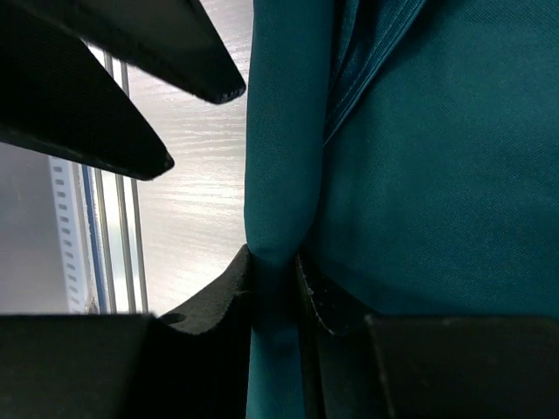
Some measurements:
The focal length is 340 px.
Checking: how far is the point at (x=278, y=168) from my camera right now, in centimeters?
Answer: Roughly 12.4 cm.
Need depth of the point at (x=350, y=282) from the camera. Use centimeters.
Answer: 13.9 cm, roughly.
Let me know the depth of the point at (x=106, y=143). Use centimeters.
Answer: Maybe 8.9 cm.
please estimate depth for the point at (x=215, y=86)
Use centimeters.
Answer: Approximately 7.3 cm.
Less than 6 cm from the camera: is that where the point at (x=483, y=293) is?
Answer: No
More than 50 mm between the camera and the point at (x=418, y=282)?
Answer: Yes
